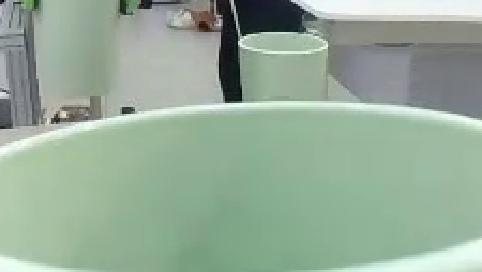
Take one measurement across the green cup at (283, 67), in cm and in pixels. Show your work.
Physical size ≈ 8.4 cm
Edges: (241, 67), (326, 67)
Apparent size = 326 - 241 = 85 px
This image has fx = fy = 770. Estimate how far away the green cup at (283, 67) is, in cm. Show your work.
Distance = focal length × physical size / apparent size = 770 × 8.4 / 85 = 76.1 cm
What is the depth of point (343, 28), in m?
1.68
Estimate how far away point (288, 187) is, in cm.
12.5
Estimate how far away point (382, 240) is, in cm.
11.8
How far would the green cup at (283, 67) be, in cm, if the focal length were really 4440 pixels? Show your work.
Distance = focal length × physical size / apparent size = 4440 × 8.4 / 85 = 438.8 cm
